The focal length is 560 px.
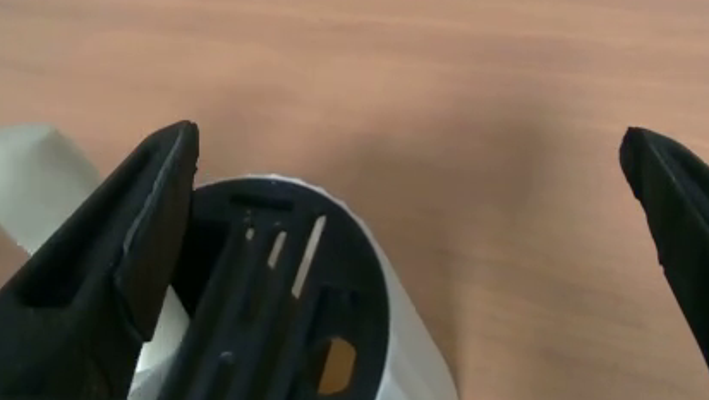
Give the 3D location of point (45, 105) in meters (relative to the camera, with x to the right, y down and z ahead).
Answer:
(-0.377, -0.116, 0.688)

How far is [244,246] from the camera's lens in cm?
24.2

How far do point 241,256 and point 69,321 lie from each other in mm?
163

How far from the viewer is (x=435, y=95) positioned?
0.528 meters

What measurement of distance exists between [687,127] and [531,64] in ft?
0.480

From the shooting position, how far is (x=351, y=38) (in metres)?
0.607

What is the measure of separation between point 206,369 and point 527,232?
285 millimetres

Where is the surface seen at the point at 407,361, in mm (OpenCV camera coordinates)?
(21, 63, 224)

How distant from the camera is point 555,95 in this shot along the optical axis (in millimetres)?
490

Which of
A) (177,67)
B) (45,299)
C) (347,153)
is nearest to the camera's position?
(45,299)

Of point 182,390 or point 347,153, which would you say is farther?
point 347,153

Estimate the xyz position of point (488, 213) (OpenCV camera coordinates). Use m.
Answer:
(0.107, 0.010, 0.445)

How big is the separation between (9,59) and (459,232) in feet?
2.256

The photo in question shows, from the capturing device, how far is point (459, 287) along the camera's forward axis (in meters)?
0.420

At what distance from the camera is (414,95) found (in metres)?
0.535

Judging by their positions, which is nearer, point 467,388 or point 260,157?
point 467,388

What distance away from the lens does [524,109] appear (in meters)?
0.491

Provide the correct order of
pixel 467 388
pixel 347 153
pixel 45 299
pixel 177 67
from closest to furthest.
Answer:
pixel 45 299
pixel 467 388
pixel 347 153
pixel 177 67

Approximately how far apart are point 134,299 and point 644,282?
0.378 metres

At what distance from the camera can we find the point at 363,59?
1.913ft

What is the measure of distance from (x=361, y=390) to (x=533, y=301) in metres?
0.236

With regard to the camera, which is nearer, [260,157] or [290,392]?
[290,392]

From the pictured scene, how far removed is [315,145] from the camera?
533 mm
